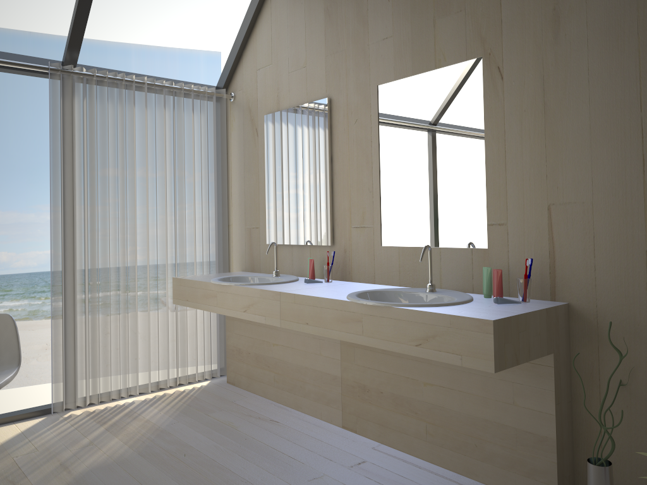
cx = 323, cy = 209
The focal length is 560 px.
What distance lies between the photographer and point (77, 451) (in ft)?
9.14

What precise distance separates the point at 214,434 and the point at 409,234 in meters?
1.48

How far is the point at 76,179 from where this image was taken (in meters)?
3.43

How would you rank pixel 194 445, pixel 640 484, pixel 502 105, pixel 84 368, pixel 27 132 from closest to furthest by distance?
1. pixel 640 484
2. pixel 502 105
3. pixel 194 445
4. pixel 84 368
5. pixel 27 132

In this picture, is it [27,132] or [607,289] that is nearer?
[607,289]

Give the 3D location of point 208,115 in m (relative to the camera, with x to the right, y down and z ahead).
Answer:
(-0.83, -0.68, 4.04)

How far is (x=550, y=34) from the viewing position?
2269 mm

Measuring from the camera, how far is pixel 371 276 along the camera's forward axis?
304 cm

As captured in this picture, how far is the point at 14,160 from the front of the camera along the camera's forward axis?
40.2ft

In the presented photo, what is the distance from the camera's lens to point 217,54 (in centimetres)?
1420

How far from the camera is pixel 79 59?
510 inches

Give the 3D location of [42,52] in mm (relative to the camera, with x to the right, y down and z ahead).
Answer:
(-6340, -3535, 12597)

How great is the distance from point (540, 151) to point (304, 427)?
1.89 metres

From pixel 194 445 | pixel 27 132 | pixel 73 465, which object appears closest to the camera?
pixel 73 465

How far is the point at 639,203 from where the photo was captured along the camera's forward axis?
2015mm

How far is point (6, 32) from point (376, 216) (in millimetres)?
12384

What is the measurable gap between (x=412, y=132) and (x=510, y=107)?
0.55 metres

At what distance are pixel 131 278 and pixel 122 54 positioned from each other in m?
11.2

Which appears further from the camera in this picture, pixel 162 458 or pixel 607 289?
pixel 162 458

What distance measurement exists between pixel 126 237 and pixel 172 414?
3.70 feet

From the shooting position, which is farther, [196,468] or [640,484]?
[196,468]

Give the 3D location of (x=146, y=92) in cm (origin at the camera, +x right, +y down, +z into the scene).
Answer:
(-116, -77, 368)

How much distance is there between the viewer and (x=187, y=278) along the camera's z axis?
3.56 metres
